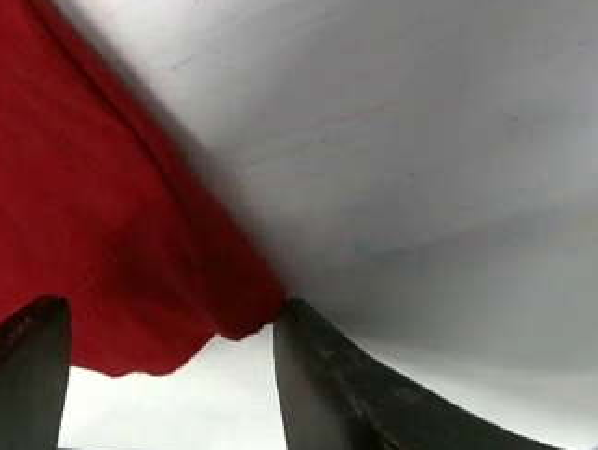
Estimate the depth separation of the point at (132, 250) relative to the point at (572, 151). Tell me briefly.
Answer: Close to 4.4 cm.
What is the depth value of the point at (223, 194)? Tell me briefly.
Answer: Close to 13.0 cm.
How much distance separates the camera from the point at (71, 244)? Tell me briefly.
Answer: Roughly 14.8 cm from the viewpoint.
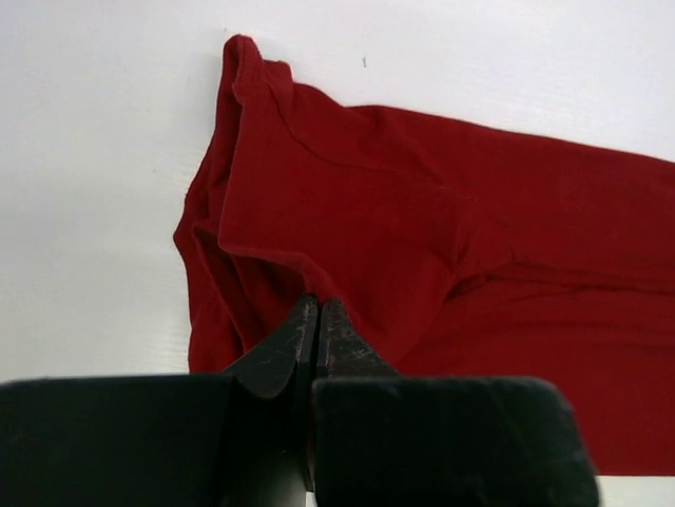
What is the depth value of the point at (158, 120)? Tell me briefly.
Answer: Close to 26.9 cm.
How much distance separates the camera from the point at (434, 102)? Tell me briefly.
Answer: Roughly 28.0 cm from the viewpoint.
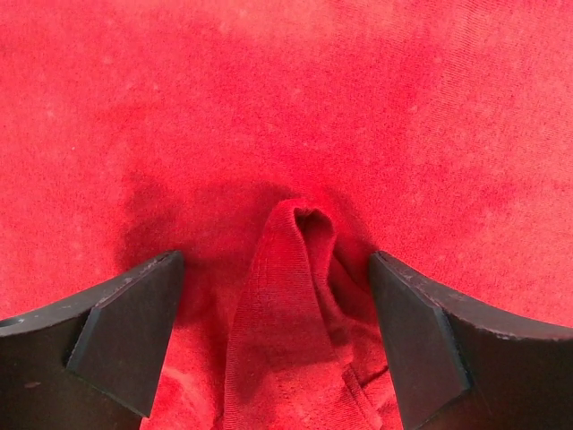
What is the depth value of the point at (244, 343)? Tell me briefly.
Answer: Close to 12.9 cm.
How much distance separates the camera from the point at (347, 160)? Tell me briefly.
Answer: Roughly 13.1 cm from the viewpoint.
